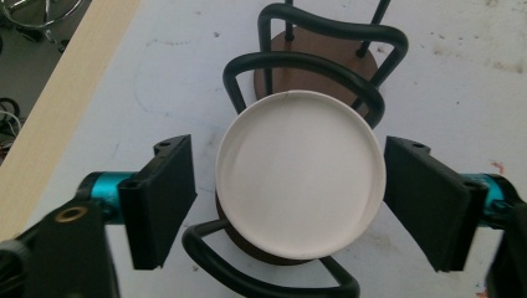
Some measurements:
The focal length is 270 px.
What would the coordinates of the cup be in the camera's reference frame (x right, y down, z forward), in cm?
1.1, 0.7, 7.6
